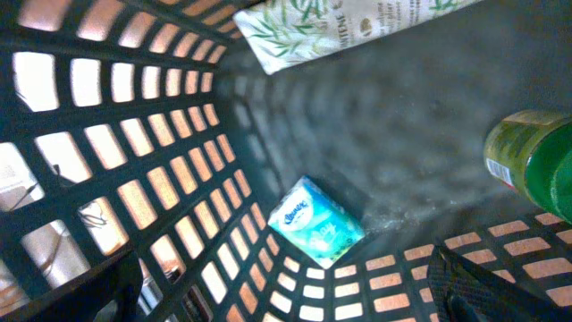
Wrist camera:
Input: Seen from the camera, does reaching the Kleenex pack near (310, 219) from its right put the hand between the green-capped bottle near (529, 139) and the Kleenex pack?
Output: yes
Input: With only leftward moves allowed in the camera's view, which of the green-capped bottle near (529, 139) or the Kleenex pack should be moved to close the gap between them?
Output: the green-capped bottle
